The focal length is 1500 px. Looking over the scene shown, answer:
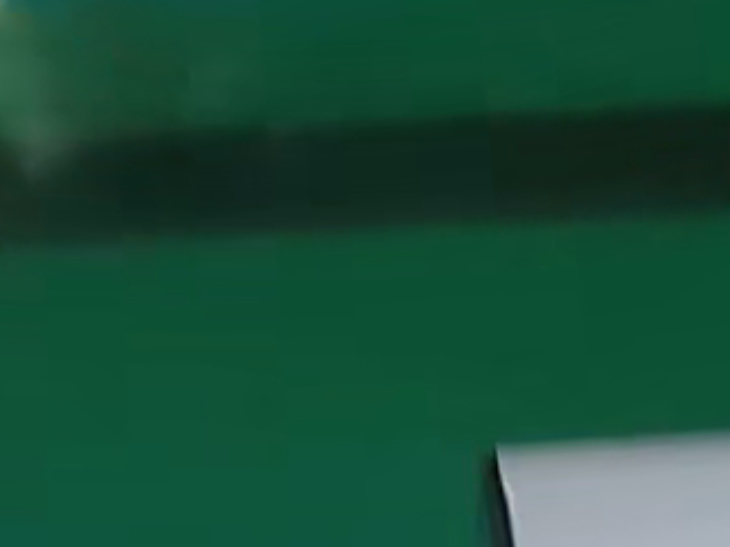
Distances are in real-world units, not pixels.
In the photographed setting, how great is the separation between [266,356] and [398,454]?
0.426 feet

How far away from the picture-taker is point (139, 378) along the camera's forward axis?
3.807 feet

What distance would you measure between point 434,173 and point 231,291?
0.603ft

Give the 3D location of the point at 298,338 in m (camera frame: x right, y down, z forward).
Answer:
(-0.052, 0.050, 1.185)

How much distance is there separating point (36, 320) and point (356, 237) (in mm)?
251

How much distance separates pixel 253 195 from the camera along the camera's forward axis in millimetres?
1171

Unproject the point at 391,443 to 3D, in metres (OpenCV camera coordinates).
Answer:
(0.021, 0.133, 1.193)

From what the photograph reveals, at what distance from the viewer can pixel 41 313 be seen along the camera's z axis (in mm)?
1138

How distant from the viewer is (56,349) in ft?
3.739

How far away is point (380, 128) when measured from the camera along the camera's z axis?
1.177 metres

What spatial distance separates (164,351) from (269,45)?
0.248 meters

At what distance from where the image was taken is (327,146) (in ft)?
3.858

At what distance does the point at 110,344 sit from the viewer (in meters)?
1.152

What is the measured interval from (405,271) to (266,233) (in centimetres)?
11.3

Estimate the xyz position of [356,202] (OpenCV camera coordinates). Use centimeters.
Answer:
(-0.7, -5.7, 118.4)

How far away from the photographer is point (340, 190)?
1182mm

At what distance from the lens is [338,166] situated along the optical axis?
1179mm
